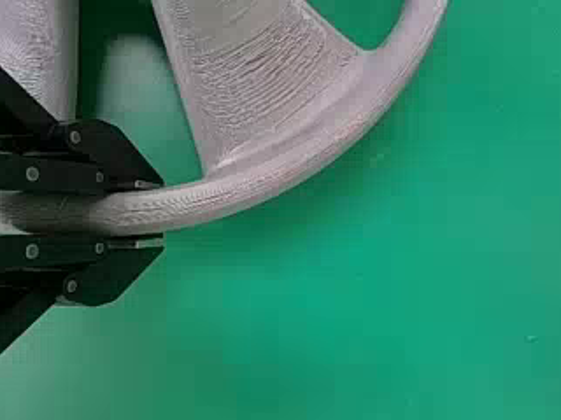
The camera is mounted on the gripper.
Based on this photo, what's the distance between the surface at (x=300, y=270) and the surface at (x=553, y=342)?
22.1 cm

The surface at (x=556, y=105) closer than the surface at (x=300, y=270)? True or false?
False

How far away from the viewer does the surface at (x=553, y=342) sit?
27.6 cm

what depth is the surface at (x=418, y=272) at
23.9 cm

